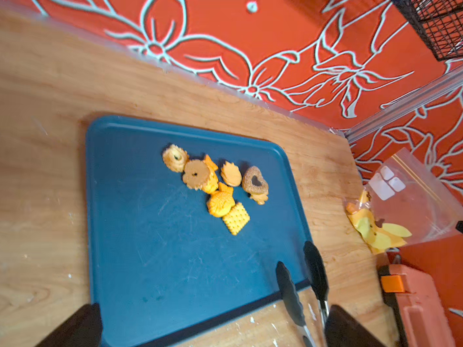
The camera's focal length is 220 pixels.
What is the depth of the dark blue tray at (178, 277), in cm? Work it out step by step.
Real size ≈ 27.7 cm
Edges: (194, 128), (203, 331)
Apparent size = √((203 − 194)² + (331 − 128)²) = 203 px
Depth = focal length × real size ÷ apparent size = 220 × 27.7 ÷ 203 = 30.0 cm
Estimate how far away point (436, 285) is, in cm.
59.5
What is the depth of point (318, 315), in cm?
39.8
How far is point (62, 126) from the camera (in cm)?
26.8
